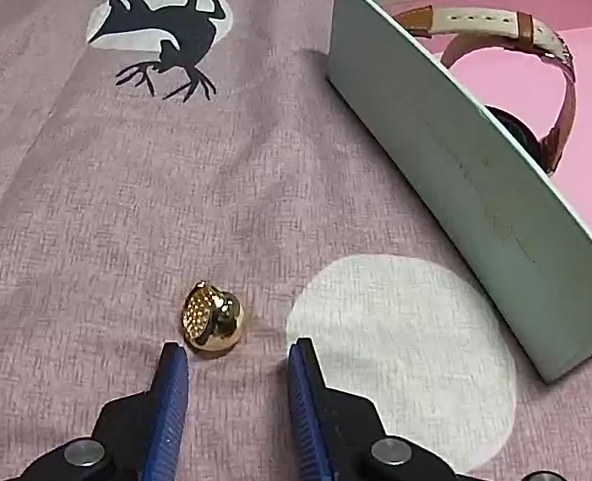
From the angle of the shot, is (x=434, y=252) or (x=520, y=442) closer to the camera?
(x=520, y=442)

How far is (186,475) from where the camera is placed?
10.6 cm

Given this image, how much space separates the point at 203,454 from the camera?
0.110 meters

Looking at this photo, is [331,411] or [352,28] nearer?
[331,411]

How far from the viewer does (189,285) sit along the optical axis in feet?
0.449

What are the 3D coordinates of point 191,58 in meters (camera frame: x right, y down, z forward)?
(-0.041, -0.073, 0.197)

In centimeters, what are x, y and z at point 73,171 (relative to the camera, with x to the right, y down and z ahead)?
(-7.0, -2.2, 15.1)

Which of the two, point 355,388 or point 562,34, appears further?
point 562,34

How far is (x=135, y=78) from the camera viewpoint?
18.3 centimetres

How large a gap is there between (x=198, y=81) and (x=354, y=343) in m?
0.116

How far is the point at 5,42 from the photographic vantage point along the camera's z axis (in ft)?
0.597

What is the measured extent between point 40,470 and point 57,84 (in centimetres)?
15.1

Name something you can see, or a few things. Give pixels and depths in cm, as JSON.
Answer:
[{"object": "strap watch", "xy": [494, 27], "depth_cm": 14.5}, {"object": "round gold earring", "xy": [213, 320], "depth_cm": 12.5}]

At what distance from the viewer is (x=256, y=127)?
0.178m

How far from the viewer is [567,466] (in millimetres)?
120

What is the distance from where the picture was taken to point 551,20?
244mm

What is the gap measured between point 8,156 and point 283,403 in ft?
0.387

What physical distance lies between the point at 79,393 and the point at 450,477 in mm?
84
